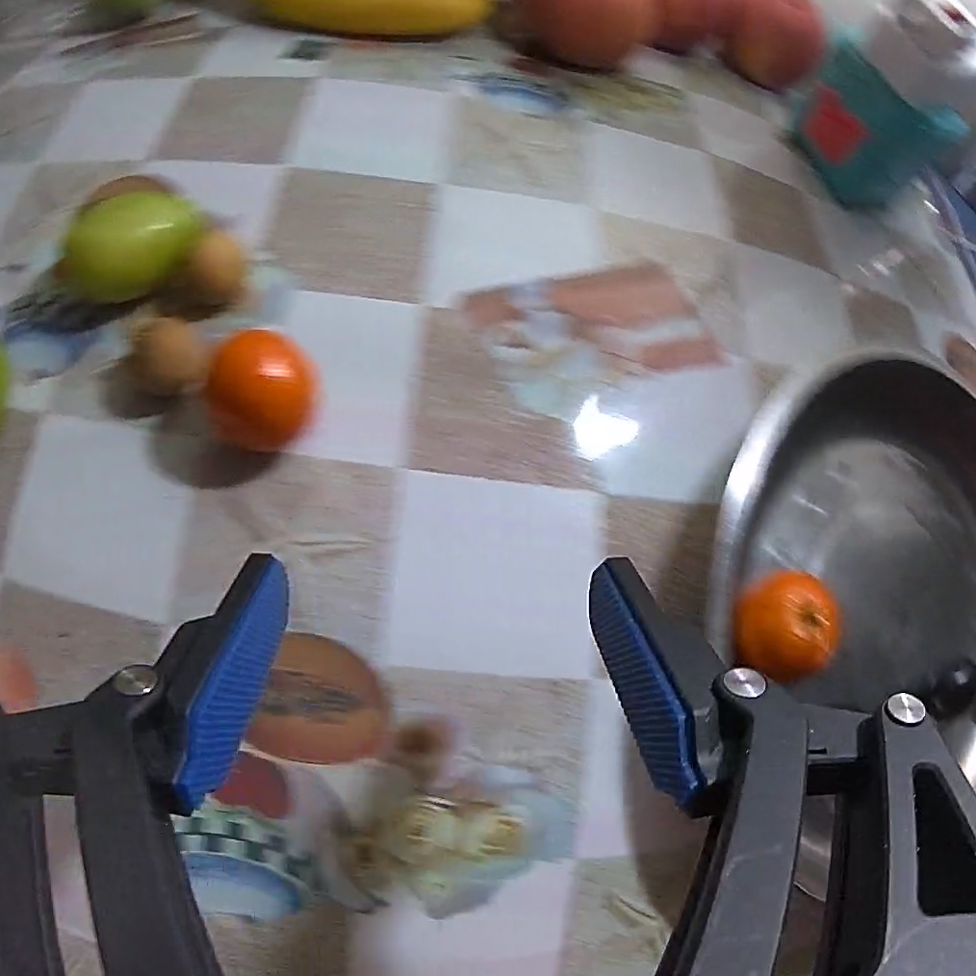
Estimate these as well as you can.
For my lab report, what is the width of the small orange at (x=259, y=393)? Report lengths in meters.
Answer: 0.033 meters.
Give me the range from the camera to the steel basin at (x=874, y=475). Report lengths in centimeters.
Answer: 20.7 centimeters.
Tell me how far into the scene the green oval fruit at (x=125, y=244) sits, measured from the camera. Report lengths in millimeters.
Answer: 180 millimeters.
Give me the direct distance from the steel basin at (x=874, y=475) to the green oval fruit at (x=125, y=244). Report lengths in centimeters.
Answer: 31.4 centimeters.
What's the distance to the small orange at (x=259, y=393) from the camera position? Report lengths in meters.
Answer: 0.163 meters.
